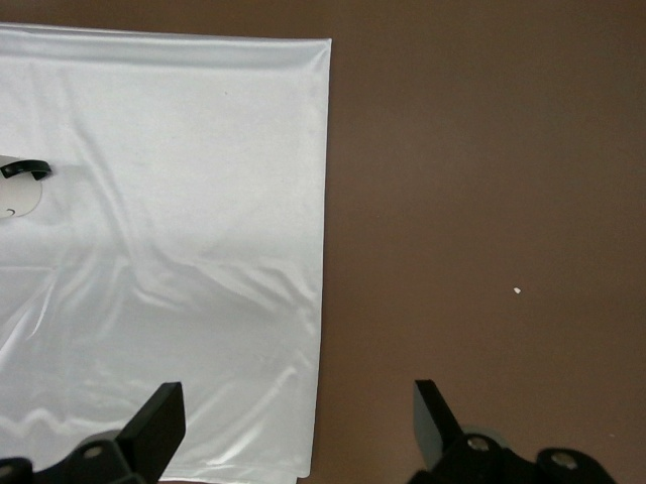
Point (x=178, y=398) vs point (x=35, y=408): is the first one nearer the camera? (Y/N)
Y

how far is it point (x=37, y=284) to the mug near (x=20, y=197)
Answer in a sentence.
I'd say 13.8cm.

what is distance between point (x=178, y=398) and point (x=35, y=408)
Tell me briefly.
Roughly 67.1cm in a straight line.

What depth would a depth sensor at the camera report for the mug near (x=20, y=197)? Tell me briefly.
Looks like 56.0cm.

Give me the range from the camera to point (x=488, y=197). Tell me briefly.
Roughly 58.6cm from the viewpoint.

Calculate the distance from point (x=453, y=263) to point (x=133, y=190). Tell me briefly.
Roughly 49.6cm in a straight line.

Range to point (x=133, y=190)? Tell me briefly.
Close to 58.1cm.

